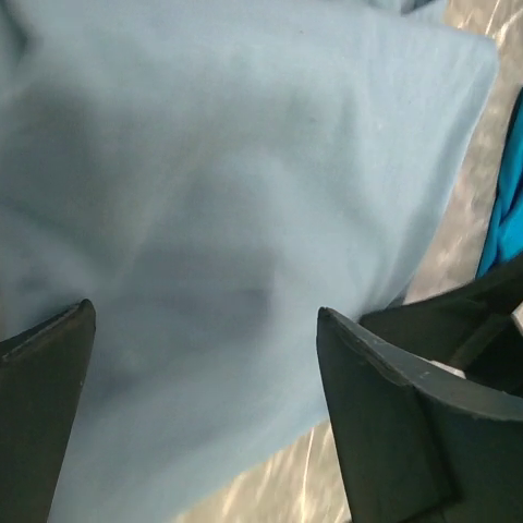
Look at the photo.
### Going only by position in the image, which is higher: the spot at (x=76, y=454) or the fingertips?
the fingertips

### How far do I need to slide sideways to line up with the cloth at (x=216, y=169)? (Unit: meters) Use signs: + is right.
+0.003

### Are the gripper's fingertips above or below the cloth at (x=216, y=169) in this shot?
below

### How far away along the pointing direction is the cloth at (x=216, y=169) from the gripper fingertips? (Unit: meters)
0.071

